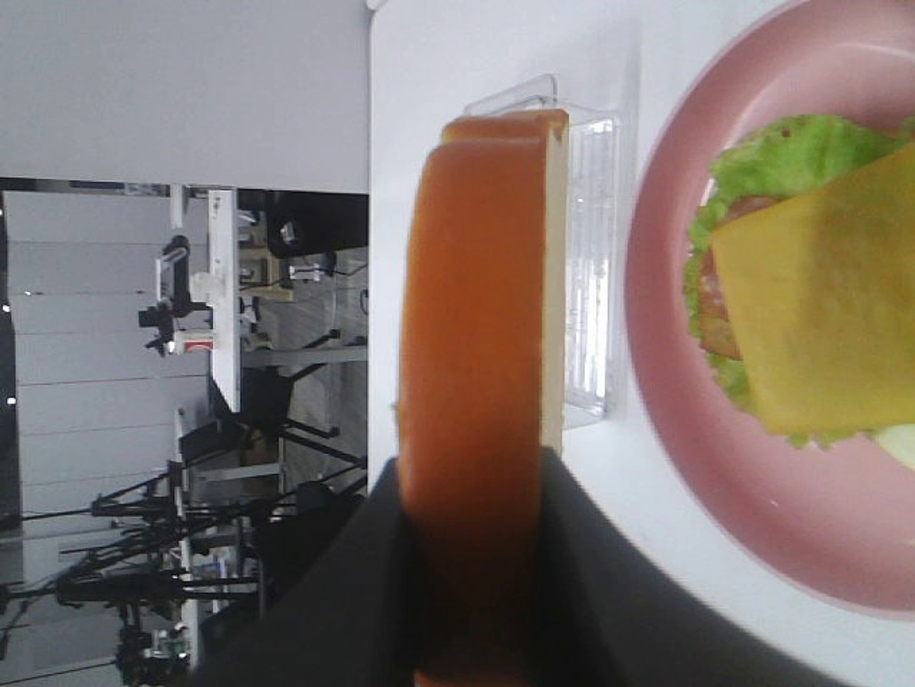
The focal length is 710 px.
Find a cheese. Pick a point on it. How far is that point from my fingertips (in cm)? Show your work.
Where the fingertips would meet: pixel (459, 504), depth ≈ 12.0 cm
Cheese: pixel (818, 265), depth ≈ 24.5 cm
Forward = object depth - fingertip depth = 24.5 - 12.0 = 12.5 cm
Right of the fingertips ≈ 12.2 cm
Down from the fingertips ≈ -4.9 cm
Distance = √(forward² + right² + down²) = √(12.5² + 12.2² + (-4.9)²) = 18.1 cm
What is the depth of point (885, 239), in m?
0.22
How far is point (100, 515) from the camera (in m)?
4.96
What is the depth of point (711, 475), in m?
0.31
